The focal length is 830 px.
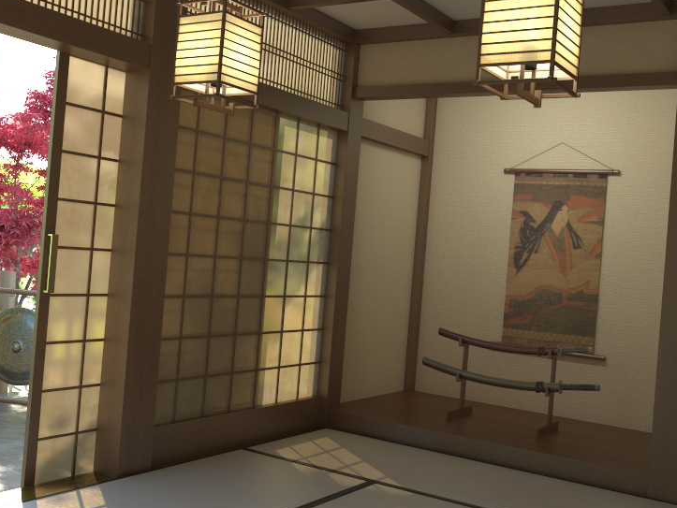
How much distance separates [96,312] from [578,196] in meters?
3.97

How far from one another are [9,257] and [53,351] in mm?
3943

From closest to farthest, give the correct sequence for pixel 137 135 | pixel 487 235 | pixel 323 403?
pixel 137 135 < pixel 323 403 < pixel 487 235

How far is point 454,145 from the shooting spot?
288 inches

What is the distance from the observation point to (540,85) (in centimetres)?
547

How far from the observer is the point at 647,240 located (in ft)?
21.0

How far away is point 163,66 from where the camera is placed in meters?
4.58

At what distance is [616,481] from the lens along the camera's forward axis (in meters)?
5.10

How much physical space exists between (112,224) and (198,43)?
1.98m

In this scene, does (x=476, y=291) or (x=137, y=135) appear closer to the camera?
(x=137, y=135)

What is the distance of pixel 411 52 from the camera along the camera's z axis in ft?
19.8

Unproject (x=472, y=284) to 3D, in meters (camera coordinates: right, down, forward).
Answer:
(1.15, 0.27, 7.18)

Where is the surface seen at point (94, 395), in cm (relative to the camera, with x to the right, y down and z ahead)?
(-135, 78, 459)

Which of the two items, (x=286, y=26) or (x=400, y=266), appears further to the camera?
(x=400, y=266)

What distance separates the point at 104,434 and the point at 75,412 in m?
0.21

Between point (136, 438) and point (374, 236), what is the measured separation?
2854 millimetres

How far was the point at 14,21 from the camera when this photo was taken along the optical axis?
3.78 m

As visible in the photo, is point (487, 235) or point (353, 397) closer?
point (353, 397)

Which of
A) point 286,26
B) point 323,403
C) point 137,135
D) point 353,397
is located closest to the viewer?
point 137,135

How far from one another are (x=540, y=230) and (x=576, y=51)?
4.61 metres

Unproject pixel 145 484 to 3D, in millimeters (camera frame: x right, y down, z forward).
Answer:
(-1024, 1223, 4416)

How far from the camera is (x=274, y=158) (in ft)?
18.5

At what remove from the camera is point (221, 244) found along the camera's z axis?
5237 mm
